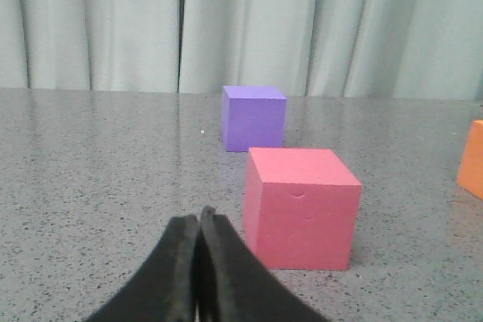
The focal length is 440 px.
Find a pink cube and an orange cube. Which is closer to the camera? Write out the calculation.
Pink cube: at (302, 194), depth ≈ 25.9 cm
Orange cube: at (470, 178), depth ≈ 39.7 cm
Comparison: 25.9 < 39.7
Closer to the camera: pink cube
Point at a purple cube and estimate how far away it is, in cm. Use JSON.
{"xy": [253, 109], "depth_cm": 45.6}
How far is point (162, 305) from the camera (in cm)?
7.4
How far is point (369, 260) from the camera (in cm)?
29.0
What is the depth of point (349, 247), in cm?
27.2
